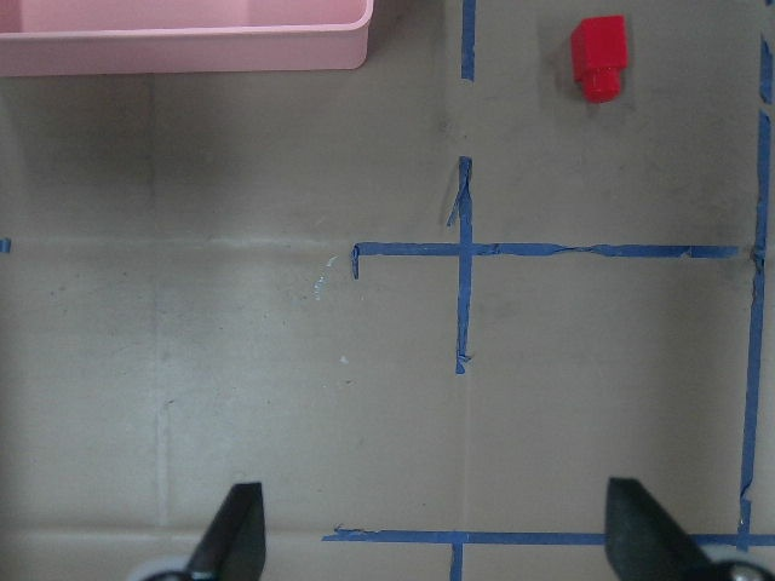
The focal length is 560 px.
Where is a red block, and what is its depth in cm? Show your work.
Position in the image: (598, 53)
Edges: (571, 61), (627, 57)
Size in the image = √((627 - 571)² + (61 - 57)²) = 56 px
Actual size ≈ 4.1 cm
Depth = focal length · actual size / size in the image = 560 · 4.1 / 56 = 41.0 cm
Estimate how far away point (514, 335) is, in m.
0.458
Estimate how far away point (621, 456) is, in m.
0.466
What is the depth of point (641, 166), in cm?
44.6
